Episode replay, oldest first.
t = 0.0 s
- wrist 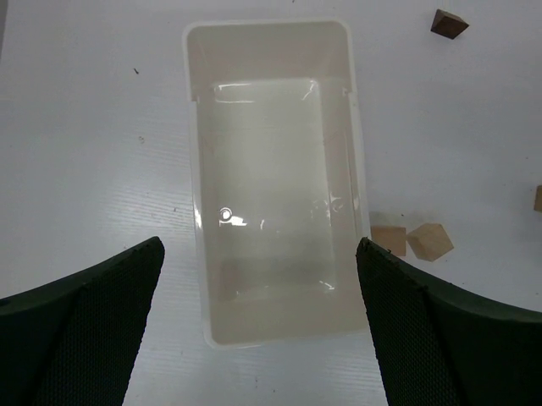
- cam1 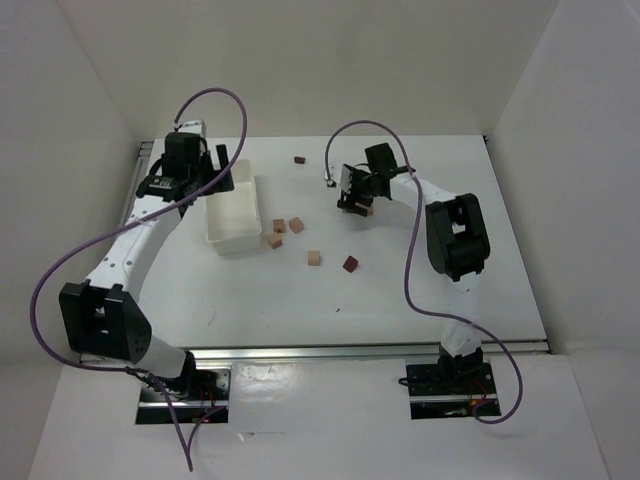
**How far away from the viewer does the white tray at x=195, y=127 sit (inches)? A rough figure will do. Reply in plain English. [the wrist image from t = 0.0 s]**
The image puts the white tray at x=195, y=127 at a depth of 11 in.

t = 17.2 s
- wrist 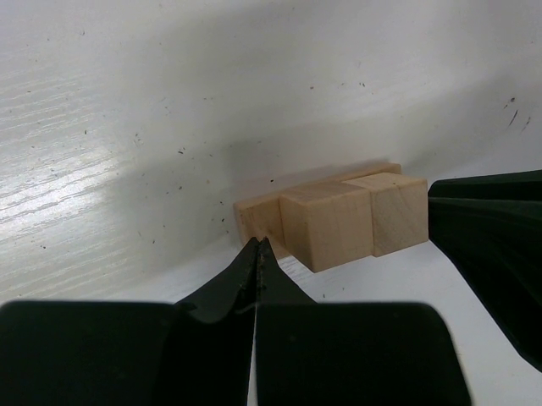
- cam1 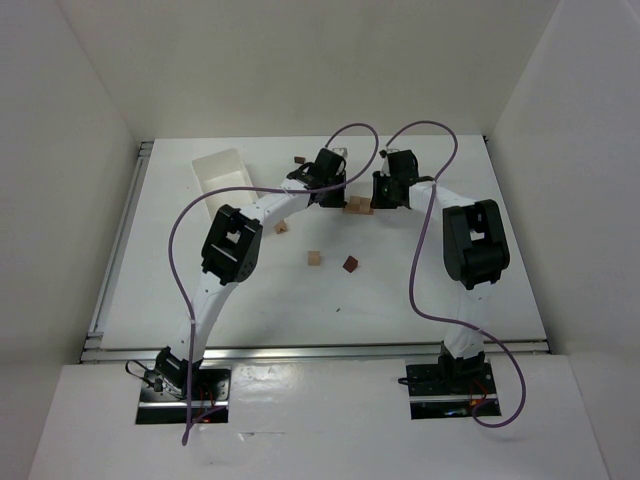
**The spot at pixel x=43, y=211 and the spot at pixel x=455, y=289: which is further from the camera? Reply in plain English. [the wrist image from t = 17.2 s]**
Measured from the camera, the farther of the spot at pixel x=43, y=211 and the spot at pixel x=455, y=289 is the spot at pixel x=455, y=289.

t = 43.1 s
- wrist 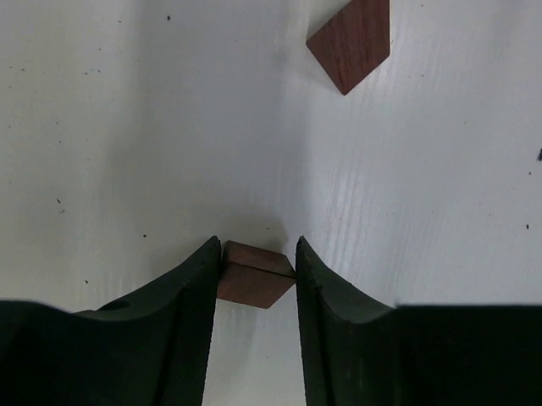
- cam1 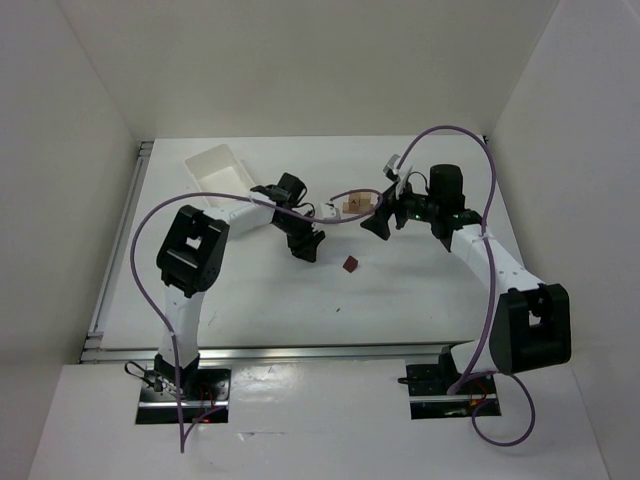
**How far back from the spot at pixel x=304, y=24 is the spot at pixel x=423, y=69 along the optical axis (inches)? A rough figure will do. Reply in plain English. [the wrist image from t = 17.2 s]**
The extra depth of the spot at pixel x=423, y=69 over the spot at pixel x=304, y=24 is 1 in.

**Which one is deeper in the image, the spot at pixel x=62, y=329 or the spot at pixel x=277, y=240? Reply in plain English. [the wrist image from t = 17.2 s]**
Comparing how far the spot at pixel x=277, y=240 and the spot at pixel x=62, y=329 are from the camera, the farther is the spot at pixel x=277, y=240.

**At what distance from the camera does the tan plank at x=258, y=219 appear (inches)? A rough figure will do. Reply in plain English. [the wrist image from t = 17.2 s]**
The distance between the lens and the tan plank at x=258, y=219 is 6 in.

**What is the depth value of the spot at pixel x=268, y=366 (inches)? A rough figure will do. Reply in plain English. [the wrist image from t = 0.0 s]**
Looking through the camera, the spot at pixel x=268, y=366 is about 14 in away.

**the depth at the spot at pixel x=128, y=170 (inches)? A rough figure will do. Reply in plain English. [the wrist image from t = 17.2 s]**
The spot at pixel x=128, y=170 has a depth from the camera of 6 in.

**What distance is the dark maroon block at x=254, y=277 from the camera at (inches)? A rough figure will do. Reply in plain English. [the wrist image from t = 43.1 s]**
The depth of the dark maroon block at x=254, y=277 is 6 in.

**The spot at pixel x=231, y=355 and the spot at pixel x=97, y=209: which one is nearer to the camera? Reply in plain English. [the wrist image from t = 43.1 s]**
Checking the spot at pixel x=231, y=355 against the spot at pixel x=97, y=209, the one with less depth is the spot at pixel x=97, y=209.

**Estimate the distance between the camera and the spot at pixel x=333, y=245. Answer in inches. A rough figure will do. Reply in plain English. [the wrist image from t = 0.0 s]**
Measured from the camera, the spot at pixel x=333, y=245 is 14 in away.

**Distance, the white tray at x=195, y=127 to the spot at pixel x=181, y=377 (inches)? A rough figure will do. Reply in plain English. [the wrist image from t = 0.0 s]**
The direct distance between the white tray at x=195, y=127 and the spot at pixel x=181, y=377 works out to 10 in.

